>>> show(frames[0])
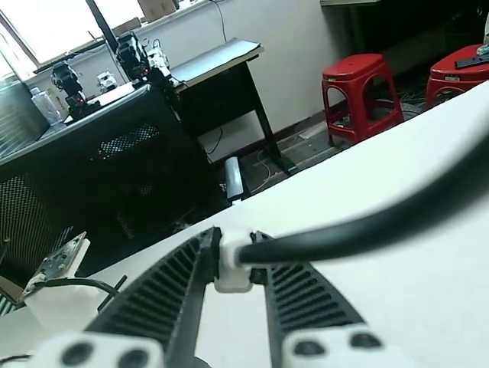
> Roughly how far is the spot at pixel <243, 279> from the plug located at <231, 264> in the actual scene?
0.007 metres
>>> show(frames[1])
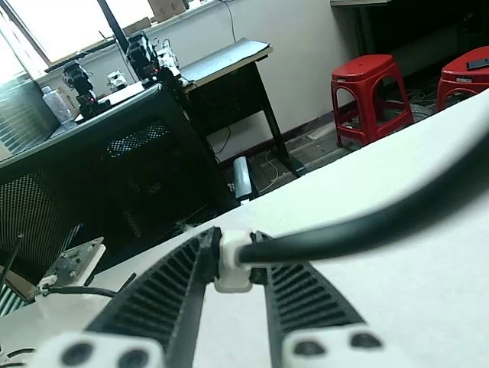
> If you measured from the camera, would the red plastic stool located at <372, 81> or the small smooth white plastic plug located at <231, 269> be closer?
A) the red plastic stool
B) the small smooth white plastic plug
B
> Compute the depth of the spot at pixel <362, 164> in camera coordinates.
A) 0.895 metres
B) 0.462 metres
B
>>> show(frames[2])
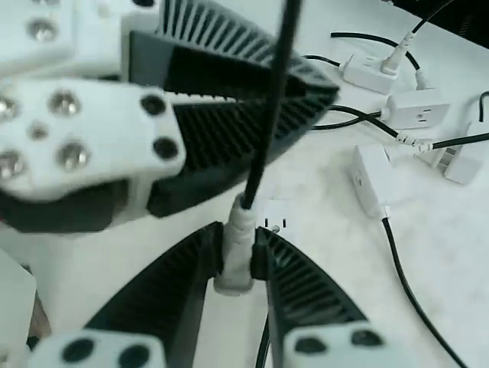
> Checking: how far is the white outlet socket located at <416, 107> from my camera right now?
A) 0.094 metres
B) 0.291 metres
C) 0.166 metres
B
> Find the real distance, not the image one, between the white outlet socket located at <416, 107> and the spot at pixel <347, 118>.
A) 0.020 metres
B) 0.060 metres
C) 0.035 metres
B
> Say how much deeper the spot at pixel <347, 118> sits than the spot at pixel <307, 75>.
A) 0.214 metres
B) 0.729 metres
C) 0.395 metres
A
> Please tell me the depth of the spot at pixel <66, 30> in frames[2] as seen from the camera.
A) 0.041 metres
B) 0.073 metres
B
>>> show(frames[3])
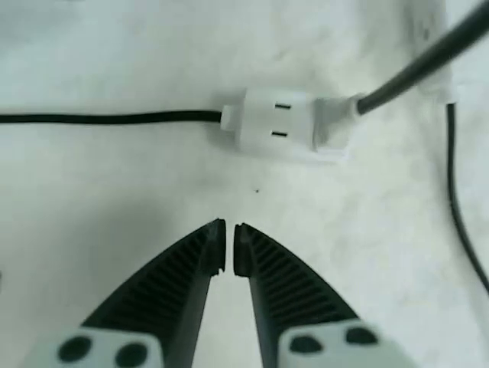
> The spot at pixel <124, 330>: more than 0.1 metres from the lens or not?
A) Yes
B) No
B
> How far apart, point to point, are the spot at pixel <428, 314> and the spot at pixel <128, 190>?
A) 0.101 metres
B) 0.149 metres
B
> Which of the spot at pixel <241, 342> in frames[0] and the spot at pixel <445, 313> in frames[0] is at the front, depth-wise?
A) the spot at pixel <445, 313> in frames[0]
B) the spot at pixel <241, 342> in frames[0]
A
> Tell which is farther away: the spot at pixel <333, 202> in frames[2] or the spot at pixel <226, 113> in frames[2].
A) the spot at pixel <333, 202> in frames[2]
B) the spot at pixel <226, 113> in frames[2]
A
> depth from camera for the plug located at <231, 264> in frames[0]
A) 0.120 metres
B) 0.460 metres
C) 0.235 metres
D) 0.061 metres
A
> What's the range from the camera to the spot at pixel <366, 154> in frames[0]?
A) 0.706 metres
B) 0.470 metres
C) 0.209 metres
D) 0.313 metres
B
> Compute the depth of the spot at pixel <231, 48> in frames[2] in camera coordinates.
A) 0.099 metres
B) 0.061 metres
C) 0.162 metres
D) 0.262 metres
A
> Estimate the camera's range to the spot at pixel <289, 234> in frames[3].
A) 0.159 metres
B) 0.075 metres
A
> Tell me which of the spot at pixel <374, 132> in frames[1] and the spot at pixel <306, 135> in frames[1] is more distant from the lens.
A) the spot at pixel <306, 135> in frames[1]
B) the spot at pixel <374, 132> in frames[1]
A
